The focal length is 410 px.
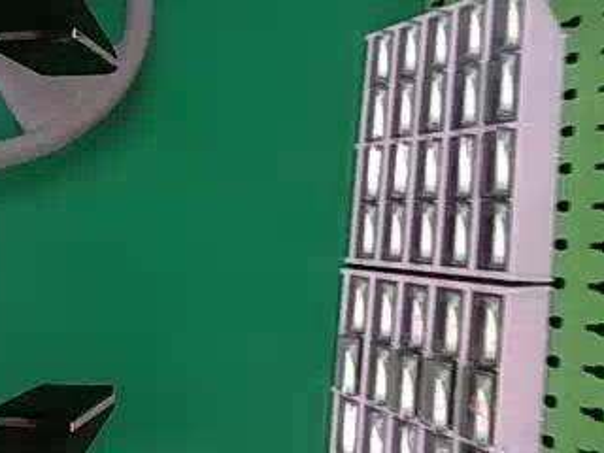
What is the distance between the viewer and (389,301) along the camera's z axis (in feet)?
1.629

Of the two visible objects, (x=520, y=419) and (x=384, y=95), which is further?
(x=384, y=95)

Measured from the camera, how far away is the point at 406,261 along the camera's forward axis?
1.628 ft

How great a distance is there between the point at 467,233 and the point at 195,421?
352 mm

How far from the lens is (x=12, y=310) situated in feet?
1.083

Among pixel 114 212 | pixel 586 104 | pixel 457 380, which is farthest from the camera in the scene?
pixel 586 104

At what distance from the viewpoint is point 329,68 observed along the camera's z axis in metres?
0.541

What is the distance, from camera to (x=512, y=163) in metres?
0.419

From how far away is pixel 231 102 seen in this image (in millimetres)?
450

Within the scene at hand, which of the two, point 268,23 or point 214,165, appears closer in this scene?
point 214,165

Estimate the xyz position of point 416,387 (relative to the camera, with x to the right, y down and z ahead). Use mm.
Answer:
(130, 183, 455)

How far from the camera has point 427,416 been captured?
0.439 metres

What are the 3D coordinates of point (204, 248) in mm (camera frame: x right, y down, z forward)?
(-102, 23, 434)

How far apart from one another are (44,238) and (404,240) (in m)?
0.375

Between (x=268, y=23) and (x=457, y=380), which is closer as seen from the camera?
(x=457, y=380)

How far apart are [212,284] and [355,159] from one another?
27.0cm

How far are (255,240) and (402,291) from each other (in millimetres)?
186

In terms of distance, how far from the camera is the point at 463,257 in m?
0.445

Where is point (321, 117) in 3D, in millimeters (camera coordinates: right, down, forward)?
(26, -142, 535)

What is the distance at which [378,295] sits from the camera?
20.19 inches

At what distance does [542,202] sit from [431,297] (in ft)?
0.587

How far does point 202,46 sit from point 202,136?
9.3 cm

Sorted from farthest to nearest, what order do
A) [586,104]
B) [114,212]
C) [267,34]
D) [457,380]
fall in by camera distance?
1. [586,104]
2. [267,34]
3. [457,380]
4. [114,212]
